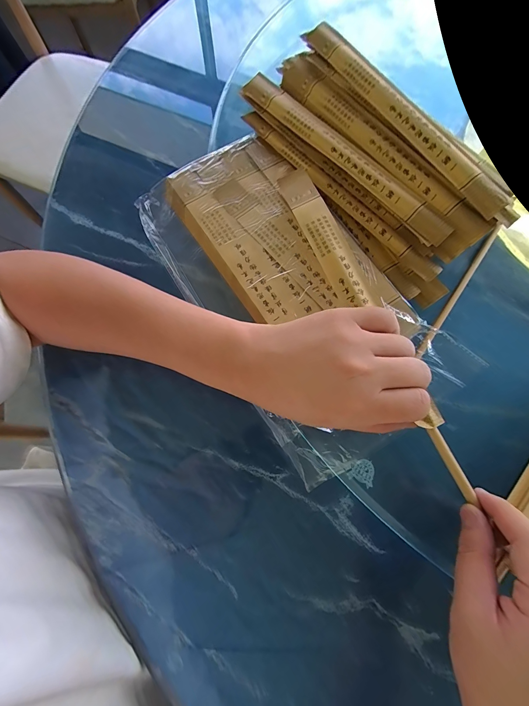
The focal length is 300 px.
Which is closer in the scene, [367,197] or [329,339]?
[329,339]

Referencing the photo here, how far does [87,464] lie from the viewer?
11.24 inches

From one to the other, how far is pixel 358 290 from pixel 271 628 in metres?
0.298

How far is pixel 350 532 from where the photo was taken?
0.273 meters

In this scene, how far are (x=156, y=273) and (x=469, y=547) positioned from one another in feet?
1.224

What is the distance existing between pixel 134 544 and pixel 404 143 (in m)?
0.448

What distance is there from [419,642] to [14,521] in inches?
13.57

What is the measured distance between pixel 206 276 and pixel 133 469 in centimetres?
21.7

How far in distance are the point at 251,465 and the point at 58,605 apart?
0.556 ft

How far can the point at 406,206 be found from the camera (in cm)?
27.5

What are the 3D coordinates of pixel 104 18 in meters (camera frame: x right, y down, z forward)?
(-0.559, -1.164, 1.033)

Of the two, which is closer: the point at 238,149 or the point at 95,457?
the point at 95,457

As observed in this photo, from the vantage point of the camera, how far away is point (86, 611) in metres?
0.231

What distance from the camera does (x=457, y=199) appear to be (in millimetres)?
268

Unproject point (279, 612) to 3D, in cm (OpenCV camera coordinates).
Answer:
(1.3, 22.3, 25.5)

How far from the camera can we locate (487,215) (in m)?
0.257

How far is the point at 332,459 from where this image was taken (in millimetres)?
251

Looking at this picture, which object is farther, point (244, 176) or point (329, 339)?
point (244, 176)

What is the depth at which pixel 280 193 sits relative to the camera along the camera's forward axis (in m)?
0.302

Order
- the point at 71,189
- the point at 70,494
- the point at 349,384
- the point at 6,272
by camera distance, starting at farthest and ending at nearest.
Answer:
the point at 71,189 → the point at 70,494 → the point at 6,272 → the point at 349,384

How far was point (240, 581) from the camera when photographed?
0.861ft

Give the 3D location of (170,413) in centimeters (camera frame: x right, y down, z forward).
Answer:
(-9.5, 6.1, 29.7)

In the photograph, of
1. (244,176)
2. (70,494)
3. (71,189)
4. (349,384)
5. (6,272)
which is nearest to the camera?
(349,384)
